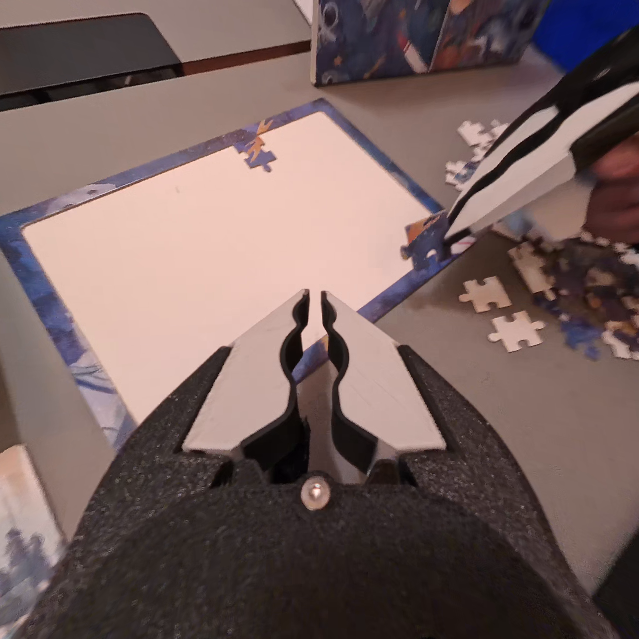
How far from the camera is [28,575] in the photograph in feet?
0.410

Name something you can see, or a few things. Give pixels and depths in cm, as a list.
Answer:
- puzzle tray (193, 263): 19.4 cm
- puzzle box (415, 38): 28.7 cm

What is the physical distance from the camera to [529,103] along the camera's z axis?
0.330 meters

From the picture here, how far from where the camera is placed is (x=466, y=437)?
0.066 meters

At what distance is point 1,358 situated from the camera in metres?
0.156

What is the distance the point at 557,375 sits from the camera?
199 mm

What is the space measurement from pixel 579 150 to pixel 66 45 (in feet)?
1.409

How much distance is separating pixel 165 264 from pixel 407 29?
342mm

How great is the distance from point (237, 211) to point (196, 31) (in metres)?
0.251

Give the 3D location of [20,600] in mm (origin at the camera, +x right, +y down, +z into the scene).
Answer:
(-136, 128, 122)

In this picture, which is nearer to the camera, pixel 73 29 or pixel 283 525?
pixel 283 525

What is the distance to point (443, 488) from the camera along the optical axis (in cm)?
5.6

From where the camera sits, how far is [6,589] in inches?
4.82

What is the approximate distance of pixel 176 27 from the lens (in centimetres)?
29.0

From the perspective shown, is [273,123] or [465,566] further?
[273,123]

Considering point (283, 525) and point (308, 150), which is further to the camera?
point (308, 150)

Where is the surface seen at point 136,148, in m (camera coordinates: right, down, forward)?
(-0.153, -0.142, 0.224)

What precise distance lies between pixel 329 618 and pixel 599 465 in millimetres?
240
